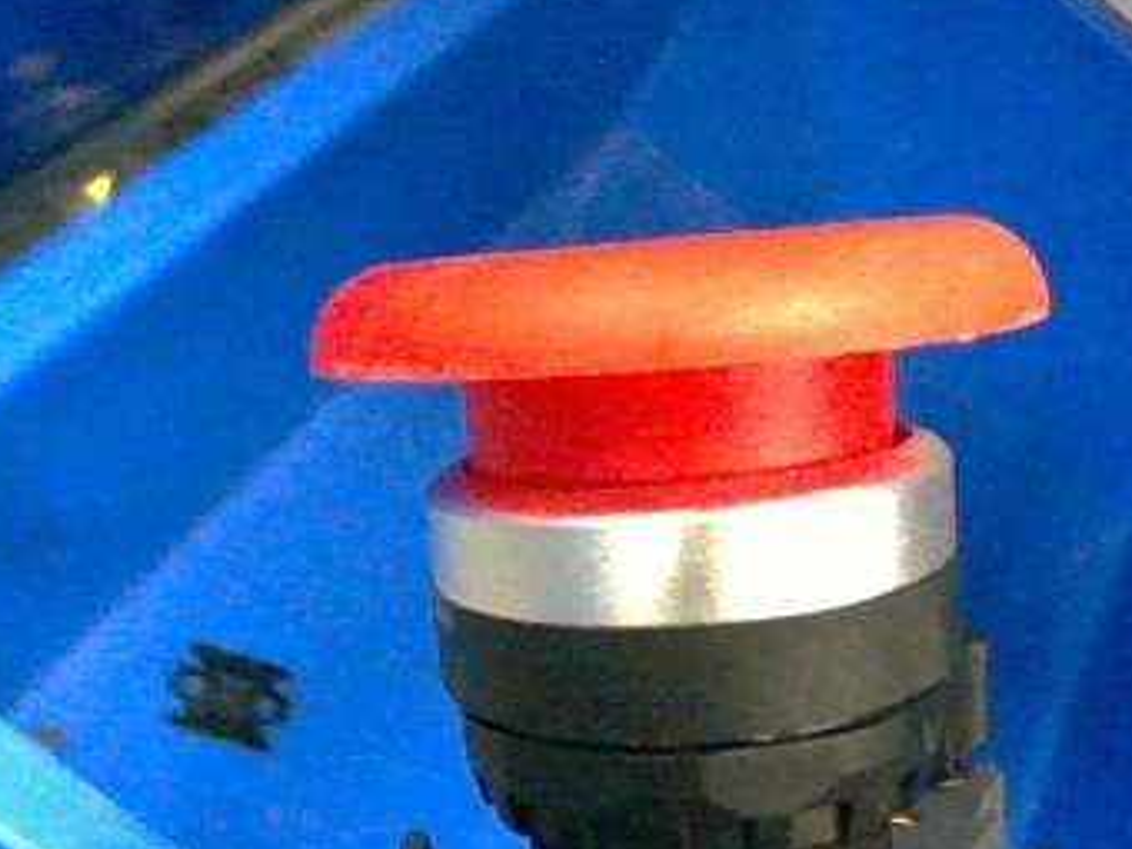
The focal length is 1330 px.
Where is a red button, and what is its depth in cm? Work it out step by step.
Location: (684, 334)
Edges: (673, 241), (694, 479)
Size in the image = sqrt((694 - 673)^2 + (479 - 241)^2) = 239 px
Real size ≈ 1.2 cm
Distance = focal length * real size / size in the image = 1330 * 1.2 / 239 = 6.7 cm
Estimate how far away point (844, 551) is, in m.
0.07
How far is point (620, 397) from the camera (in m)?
0.07
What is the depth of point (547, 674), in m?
0.07
